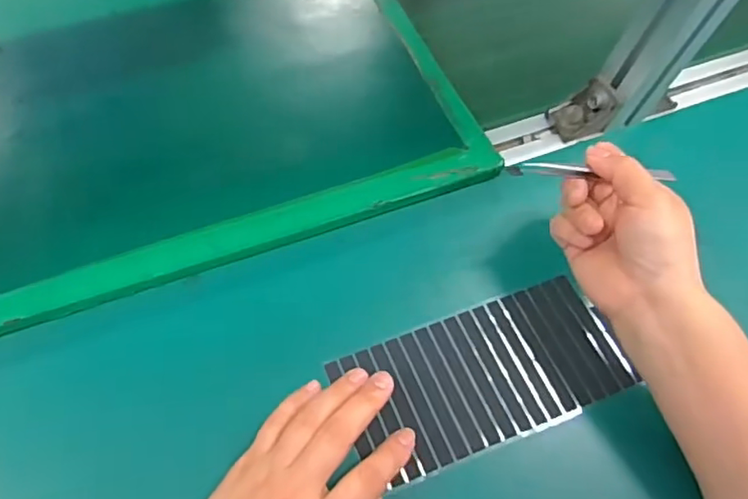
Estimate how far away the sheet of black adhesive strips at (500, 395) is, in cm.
40.1
